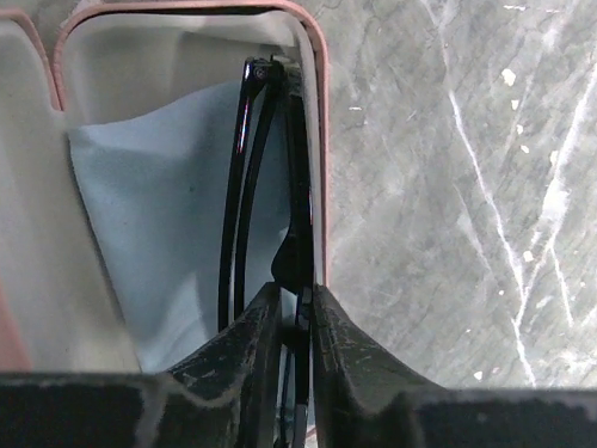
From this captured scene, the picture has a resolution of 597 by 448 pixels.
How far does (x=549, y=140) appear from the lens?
18.4cm

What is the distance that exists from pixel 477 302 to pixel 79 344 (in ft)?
0.536

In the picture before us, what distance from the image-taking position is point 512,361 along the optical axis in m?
0.236

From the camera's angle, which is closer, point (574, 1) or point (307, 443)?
point (574, 1)

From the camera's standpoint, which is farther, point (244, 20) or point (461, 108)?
point (461, 108)

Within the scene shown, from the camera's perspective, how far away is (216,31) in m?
0.131

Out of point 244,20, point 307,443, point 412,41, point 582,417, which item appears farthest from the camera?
point 307,443

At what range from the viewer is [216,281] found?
0.162 metres

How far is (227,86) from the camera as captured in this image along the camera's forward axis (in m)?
0.136

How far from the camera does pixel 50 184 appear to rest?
13.5 centimetres

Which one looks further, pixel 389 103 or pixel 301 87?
pixel 389 103

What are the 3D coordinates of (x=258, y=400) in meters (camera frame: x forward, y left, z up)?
(0.080, 0.007, -0.031)

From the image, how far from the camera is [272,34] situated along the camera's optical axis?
134 millimetres

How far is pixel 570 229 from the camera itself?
0.208m

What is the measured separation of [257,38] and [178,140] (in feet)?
0.121

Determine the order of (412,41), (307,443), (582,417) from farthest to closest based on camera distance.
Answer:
(307,443)
(412,41)
(582,417)

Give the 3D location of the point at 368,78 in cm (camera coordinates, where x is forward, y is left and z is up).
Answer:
(15.1, -2.2, 4.7)

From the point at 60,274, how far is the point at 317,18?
4.34 inches

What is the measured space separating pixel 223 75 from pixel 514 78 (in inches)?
4.09

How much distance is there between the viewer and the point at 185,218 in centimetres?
15.0

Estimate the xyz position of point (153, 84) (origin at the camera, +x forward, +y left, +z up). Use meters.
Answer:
(0.132, 0.041, 0.039)

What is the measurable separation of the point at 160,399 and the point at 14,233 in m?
0.119

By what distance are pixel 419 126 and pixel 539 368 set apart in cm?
16.3
